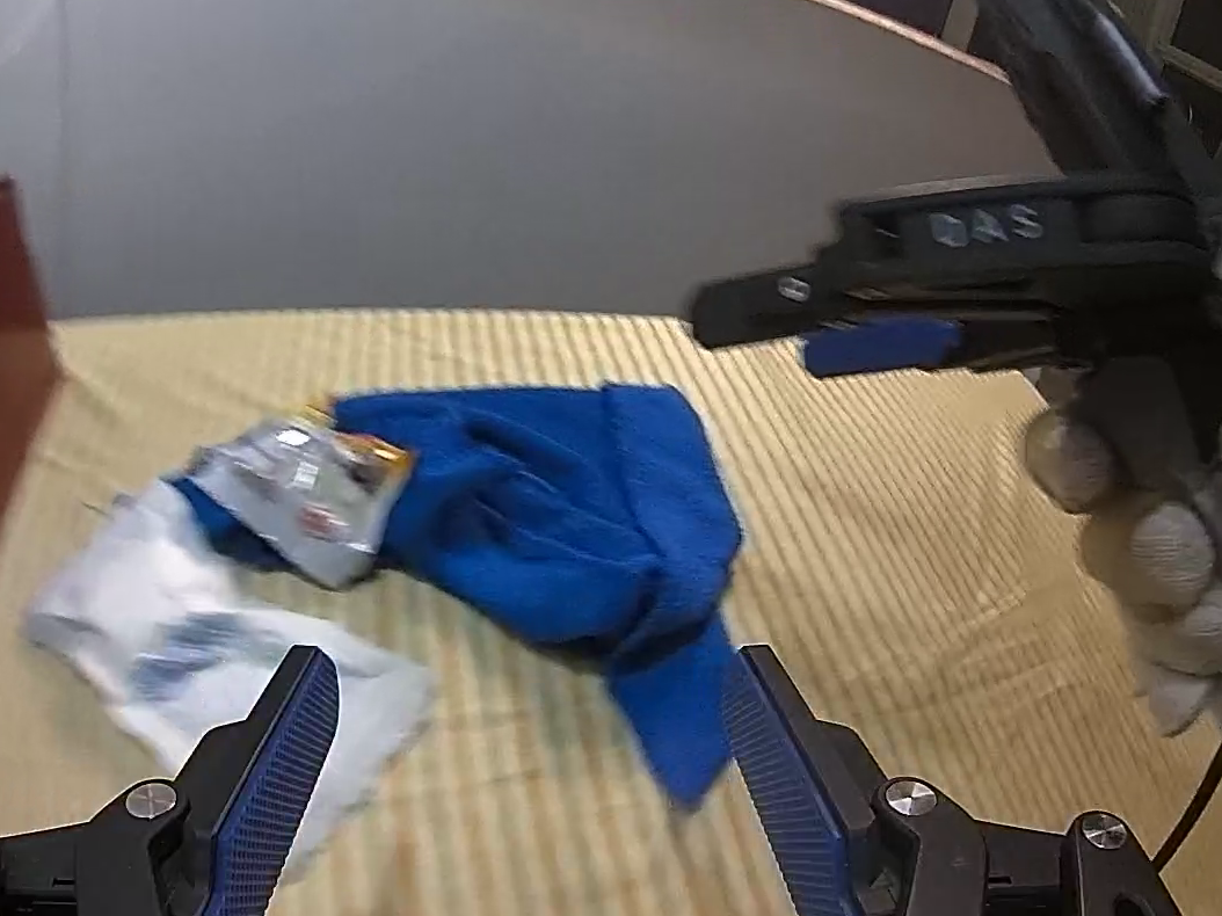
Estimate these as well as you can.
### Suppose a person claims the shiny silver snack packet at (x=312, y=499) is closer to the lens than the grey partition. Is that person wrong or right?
right

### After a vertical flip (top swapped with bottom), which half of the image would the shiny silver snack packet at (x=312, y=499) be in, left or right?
left

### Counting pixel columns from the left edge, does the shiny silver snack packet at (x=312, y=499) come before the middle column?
yes

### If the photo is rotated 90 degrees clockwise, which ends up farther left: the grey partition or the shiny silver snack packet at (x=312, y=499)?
the shiny silver snack packet

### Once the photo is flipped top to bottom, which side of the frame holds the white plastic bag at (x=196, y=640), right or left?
left

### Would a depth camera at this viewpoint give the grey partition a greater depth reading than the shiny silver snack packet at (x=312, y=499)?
yes

